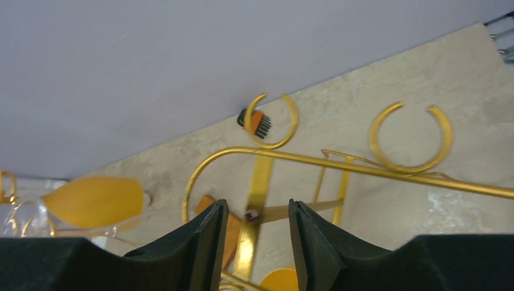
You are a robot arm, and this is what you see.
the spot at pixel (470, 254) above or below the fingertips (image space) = below
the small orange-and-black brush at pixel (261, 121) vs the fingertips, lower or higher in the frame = higher
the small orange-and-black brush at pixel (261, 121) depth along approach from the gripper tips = 33.1 centimeters
